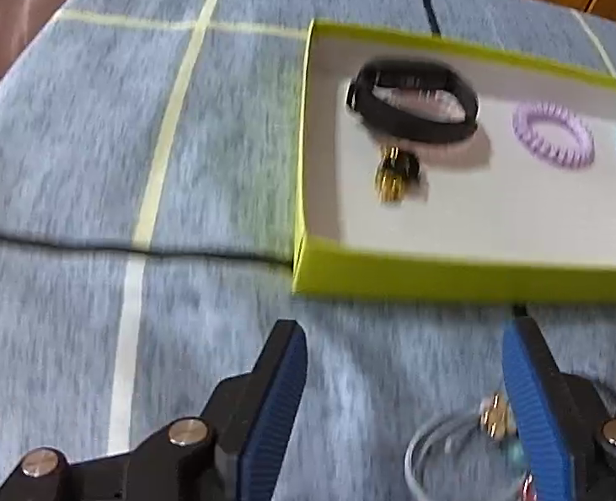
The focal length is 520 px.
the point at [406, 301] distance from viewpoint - 19.9 cm.
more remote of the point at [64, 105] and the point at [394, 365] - The point at [64, 105].
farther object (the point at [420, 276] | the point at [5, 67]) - The point at [5, 67].
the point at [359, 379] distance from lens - 17.9 cm.
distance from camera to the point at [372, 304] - 19.8 cm.
